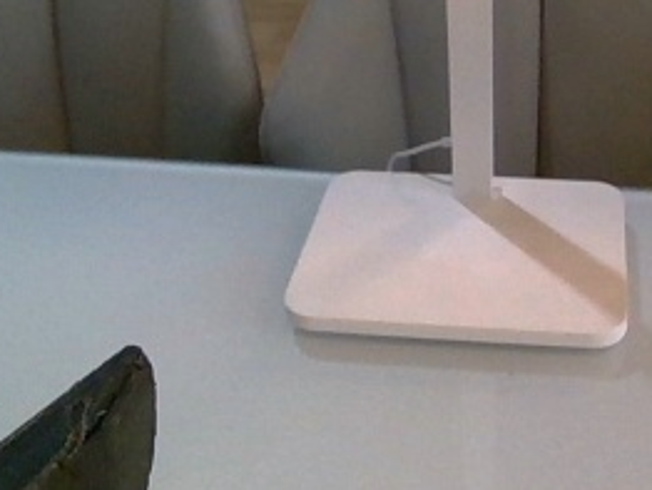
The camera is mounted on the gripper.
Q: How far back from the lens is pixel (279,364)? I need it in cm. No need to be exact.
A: 64 cm.
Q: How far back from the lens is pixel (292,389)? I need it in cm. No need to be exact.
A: 62 cm.
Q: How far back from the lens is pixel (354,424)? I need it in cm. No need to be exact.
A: 59 cm.
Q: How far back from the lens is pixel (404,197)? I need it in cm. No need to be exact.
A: 73 cm.
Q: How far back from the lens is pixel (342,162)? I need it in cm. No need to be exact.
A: 87 cm.
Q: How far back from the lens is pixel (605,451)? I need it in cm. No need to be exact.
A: 55 cm.
